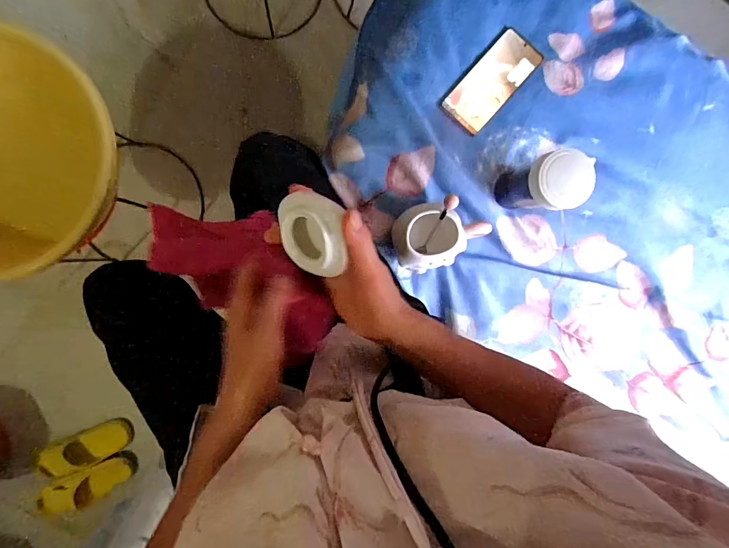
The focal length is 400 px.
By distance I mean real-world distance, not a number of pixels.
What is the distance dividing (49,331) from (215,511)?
1198 mm

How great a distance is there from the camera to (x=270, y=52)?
1119 millimetres

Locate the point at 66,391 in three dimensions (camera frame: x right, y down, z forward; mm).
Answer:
(-901, 353, 1193)

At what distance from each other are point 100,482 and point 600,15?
5.038 ft

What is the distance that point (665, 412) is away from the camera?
0.648 meters

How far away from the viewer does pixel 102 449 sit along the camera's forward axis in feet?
3.648

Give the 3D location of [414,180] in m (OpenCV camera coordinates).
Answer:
(0.074, -0.140, 0.593)

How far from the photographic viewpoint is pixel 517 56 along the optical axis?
1.944 feet

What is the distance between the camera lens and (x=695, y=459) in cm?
66.3

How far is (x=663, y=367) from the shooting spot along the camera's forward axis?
65.5cm

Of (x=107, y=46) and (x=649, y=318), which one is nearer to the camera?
(x=649, y=318)

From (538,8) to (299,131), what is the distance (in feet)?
2.543

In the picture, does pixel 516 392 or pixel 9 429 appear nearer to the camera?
pixel 516 392

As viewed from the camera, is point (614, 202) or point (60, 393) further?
point (60, 393)

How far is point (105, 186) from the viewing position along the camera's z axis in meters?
0.584

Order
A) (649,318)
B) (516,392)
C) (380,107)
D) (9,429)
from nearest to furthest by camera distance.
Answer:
(516,392)
(380,107)
(649,318)
(9,429)

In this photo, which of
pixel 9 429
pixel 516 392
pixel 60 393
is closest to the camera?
pixel 516 392

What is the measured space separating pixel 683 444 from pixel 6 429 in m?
1.494

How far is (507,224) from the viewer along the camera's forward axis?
0.614 m

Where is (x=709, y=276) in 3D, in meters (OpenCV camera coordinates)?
(0.542, 0.003, 0.640)

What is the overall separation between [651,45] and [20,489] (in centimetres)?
167.0

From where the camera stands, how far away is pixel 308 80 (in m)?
1.169

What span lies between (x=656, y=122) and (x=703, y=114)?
0.074m
